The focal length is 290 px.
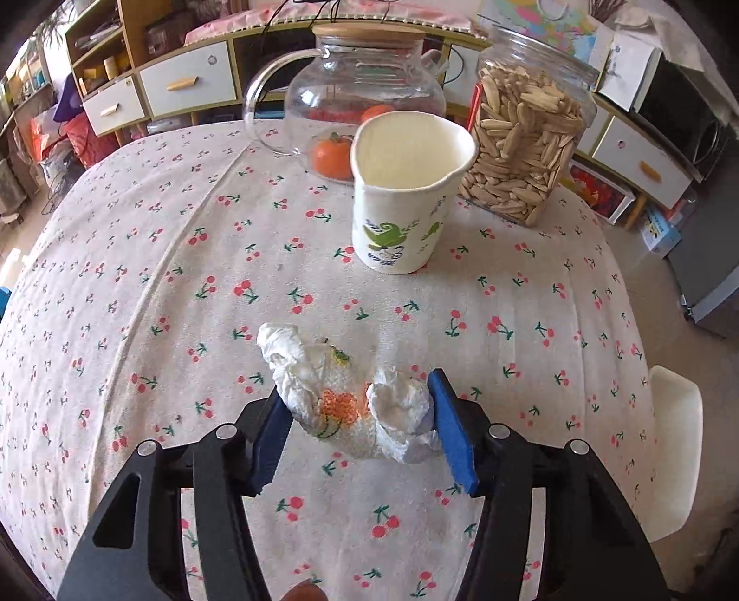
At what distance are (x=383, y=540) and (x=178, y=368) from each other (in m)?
0.147

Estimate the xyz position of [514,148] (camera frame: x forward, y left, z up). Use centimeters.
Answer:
(16.4, -10.4, 10.8)

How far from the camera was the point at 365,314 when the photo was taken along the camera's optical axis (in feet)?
0.540

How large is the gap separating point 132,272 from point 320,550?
0.225 metres

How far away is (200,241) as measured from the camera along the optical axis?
18.2 centimetres

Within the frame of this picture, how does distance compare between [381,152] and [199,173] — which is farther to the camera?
[199,173]

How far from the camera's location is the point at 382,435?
0.091m

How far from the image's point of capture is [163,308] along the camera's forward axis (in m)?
0.153

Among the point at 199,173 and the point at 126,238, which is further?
the point at 199,173

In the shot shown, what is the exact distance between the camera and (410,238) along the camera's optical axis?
0.140 metres

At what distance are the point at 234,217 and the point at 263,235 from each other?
1.37 inches

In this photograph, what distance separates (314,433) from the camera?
0.306ft

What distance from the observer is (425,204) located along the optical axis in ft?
0.382

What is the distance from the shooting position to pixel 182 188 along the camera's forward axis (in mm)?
210

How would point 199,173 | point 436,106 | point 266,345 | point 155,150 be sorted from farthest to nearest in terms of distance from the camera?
point 155,150 > point 199,173 > point 436,106 > point 266,345

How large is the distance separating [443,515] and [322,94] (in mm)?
274

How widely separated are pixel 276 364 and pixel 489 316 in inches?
5.09

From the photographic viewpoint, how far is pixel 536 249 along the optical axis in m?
0.199

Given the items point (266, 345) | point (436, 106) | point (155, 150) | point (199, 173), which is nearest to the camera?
point (266, 345)

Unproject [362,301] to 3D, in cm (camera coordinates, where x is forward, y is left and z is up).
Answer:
(16.8, 0.4, -0.1)

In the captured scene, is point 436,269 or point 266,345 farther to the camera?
point 436,269

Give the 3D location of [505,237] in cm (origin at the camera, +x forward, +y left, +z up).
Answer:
(20.3, -10.6, 5.0)

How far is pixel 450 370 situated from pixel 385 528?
0.092m
